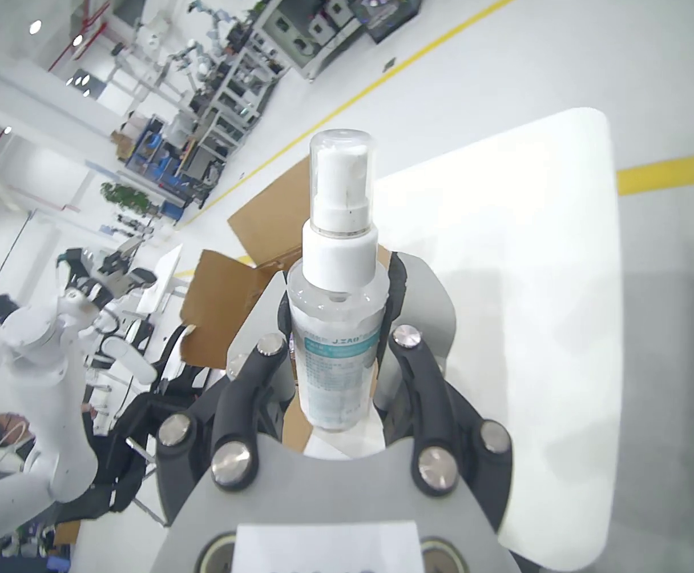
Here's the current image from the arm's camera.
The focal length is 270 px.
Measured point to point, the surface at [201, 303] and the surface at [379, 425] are 39 centimeters apart.
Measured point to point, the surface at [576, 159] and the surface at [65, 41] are 852 centimeters apart.
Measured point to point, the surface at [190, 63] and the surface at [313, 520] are 608 centimeters apart.
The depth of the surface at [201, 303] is 52 centimeters.
